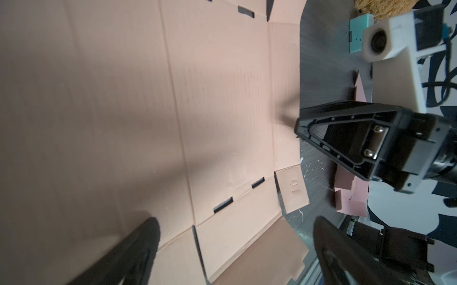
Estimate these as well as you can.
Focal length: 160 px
- Which way to the box at (150, 99) from the tool tip, left or right?
- left
- how far ahead along the gripper direction is the box at (150, 99)
In meters, please. Round it.
- about 0.03m
- Tool frame: the box at (150, 99)'s up/down offset from the tool axis, in meters? Round it.
- up 0.06m
